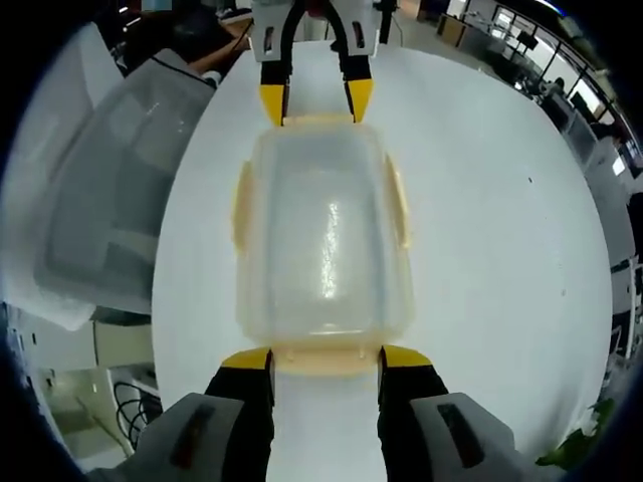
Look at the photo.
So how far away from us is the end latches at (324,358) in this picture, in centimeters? 10.4 centimeters
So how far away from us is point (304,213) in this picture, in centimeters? 18.8 centimeters
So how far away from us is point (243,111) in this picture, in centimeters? 27.0 centimeters
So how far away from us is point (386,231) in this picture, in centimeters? 18.6 centimeters
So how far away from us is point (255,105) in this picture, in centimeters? 27.3 centimeters
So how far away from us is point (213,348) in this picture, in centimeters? 17.2 centimeters
